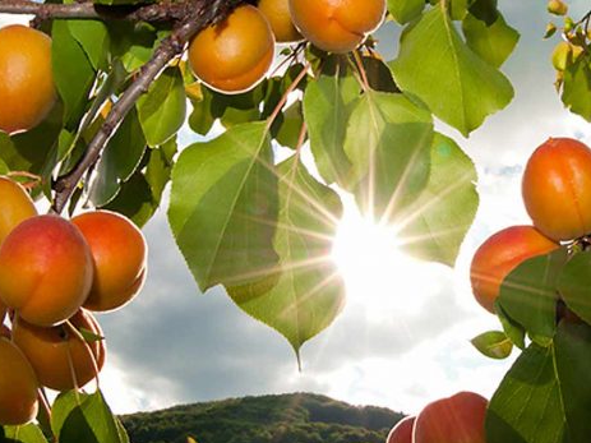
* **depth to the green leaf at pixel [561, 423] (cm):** 50.3
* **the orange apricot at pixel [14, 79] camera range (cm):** 51.0
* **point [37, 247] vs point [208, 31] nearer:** point [37, 247]
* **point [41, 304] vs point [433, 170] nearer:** point [41, 304]
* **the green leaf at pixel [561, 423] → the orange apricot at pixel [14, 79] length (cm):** 28.5
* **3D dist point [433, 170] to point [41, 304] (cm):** 17.9
